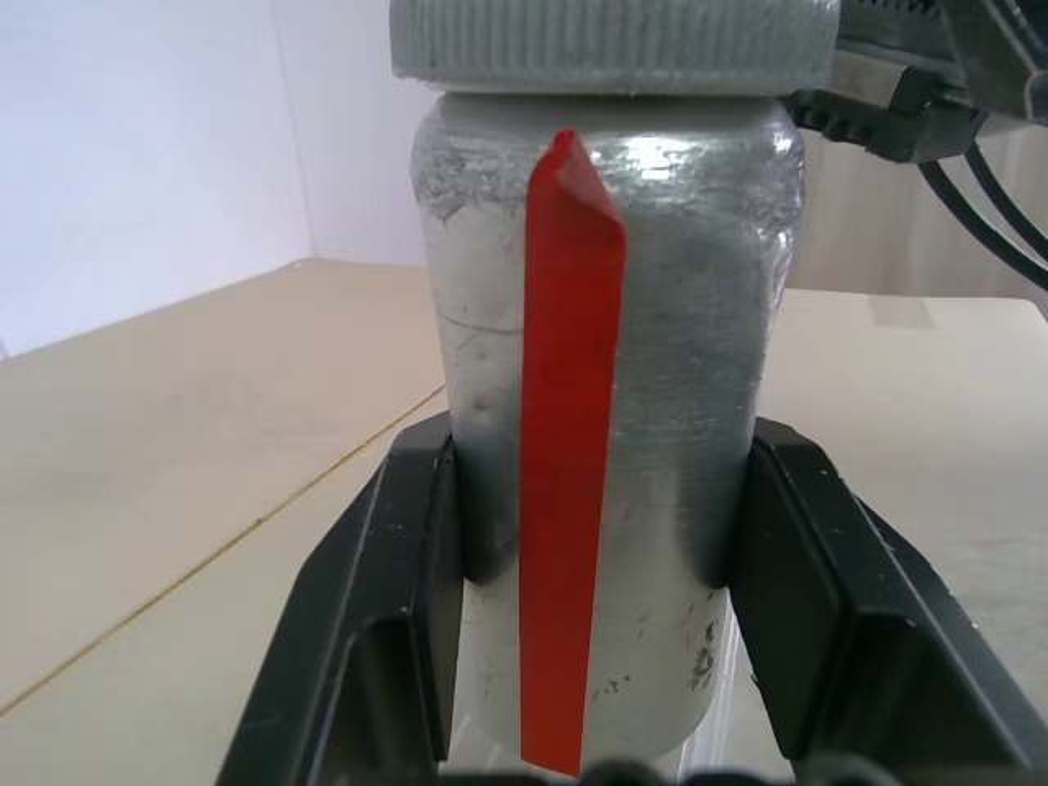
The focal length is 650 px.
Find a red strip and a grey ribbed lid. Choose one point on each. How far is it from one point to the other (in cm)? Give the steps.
Red strip: at (577, 233), depth ≈ 6.2 cm
Grey ribbed lid: at (740, 48), depth ≈ 5.8 cm
Difference in the image plane ≈ 2.1 cm
Depth difference = 6.2 − 5.8 = 0.4 cm
Straight-line distance = √(difference in the image plane² + depth difference²) = √(2.1² + 0.4²) = 2.1 cm
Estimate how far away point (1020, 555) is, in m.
0.256
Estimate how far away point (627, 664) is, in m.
0.085
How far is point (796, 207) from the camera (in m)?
0.067
